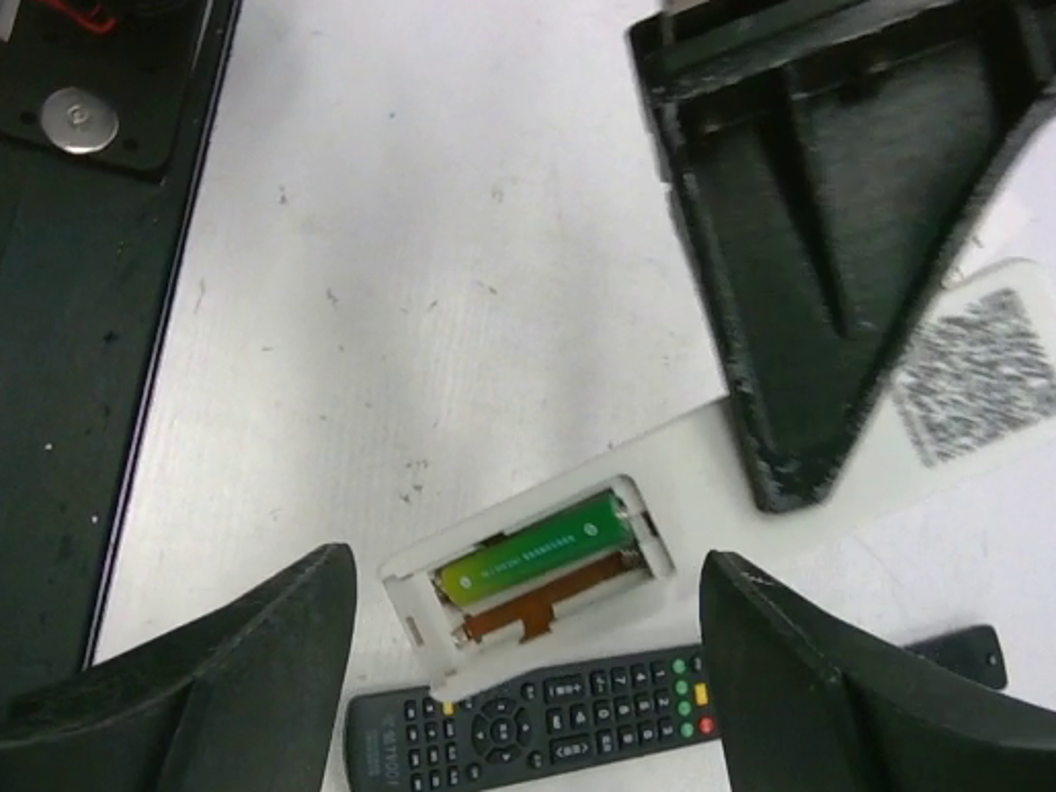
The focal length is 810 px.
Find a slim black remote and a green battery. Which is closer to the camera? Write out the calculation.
Slim black remote: pixel (566, 717), depth ≈ 36.1 cm
Green battery: pixel (593, 526), depth ≈ 16.8 cm
Compare the depths: 16.8 < 36.1
Closer: green battery
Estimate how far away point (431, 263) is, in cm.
39.7
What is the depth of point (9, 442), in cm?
32.2
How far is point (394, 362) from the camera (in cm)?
38.2
